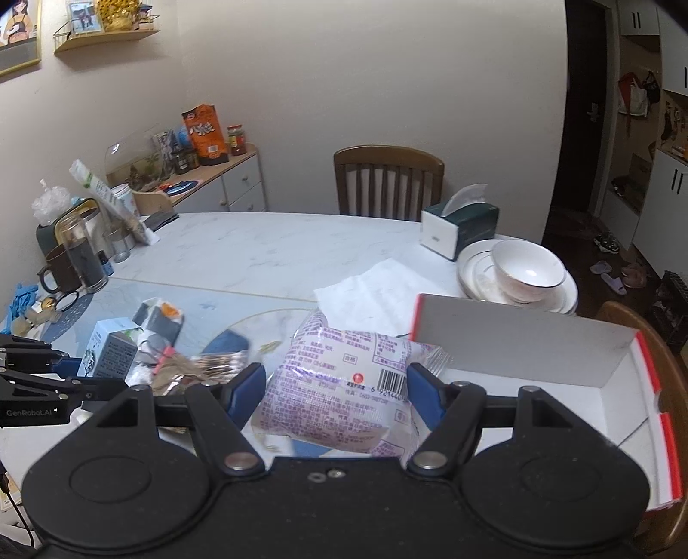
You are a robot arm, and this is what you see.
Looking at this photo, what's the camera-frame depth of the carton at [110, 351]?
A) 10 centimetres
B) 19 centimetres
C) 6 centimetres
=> B)
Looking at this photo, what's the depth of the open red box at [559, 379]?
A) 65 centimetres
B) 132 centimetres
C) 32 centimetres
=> C)
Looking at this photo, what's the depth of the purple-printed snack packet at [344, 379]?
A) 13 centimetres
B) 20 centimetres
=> A)
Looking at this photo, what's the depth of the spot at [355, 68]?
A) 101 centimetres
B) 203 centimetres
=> A)
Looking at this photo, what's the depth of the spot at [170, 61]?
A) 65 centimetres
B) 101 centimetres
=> B)
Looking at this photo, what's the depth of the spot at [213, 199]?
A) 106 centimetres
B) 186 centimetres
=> A)
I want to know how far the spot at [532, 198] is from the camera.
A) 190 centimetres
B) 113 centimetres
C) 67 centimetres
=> B)
